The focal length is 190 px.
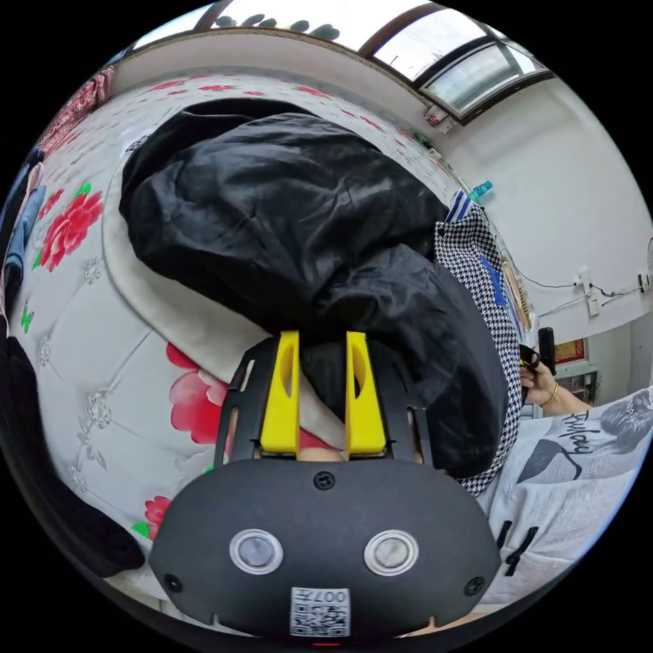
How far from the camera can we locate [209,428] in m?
0.128

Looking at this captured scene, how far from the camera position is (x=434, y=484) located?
42mm

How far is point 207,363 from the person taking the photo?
0.139 m

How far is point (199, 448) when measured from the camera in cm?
11.9

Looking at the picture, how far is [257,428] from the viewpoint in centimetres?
6.4

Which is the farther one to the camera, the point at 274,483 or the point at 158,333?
the point at 158,333

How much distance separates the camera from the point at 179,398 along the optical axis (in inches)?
4.84

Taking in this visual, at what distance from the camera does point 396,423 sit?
0.068 m

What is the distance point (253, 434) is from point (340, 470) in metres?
0.035

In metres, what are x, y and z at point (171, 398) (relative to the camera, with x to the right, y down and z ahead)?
(-0.131, 0.054, 0.120)

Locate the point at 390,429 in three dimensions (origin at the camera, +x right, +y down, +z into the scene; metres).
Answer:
(0.023, 0.037, 0.066)

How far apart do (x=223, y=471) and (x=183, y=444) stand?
0.123 metres

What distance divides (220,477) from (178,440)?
0.125 m

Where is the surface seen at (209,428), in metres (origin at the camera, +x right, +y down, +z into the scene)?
(-0.100, 0.079, 0.128)

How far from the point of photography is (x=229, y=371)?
14.4 centimetres

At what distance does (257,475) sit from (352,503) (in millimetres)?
28

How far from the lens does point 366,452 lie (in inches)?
2.39

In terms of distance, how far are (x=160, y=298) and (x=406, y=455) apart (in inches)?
8.21

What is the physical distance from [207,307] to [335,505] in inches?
6.58
